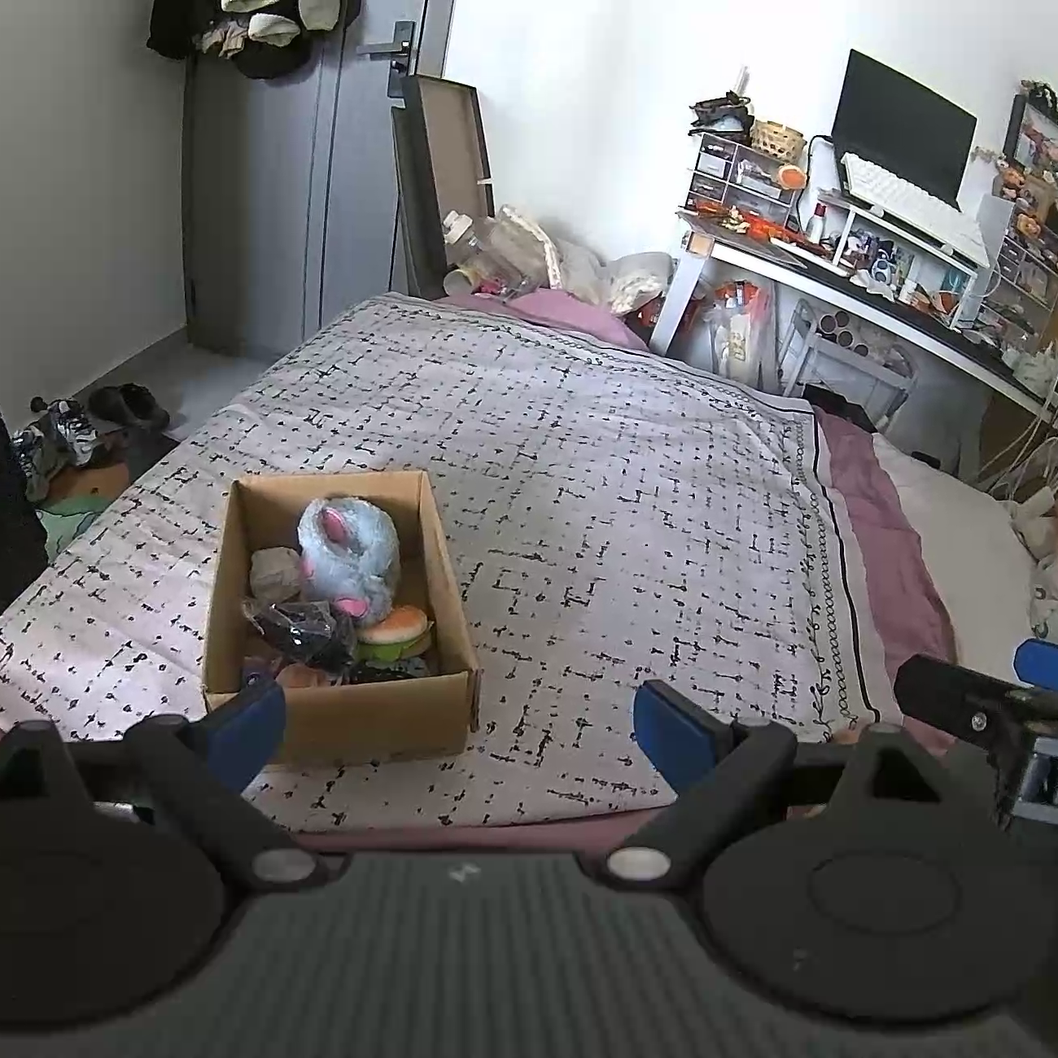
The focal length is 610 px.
If the image were rotated by four quarter turns, would the fluffy blue-grey plush toy sit on the left or right?
left
Turning the picture 90 degrees clockwise into portrait, which half would hold the fluffy blue-grey plush toy, the bottom or top?
top
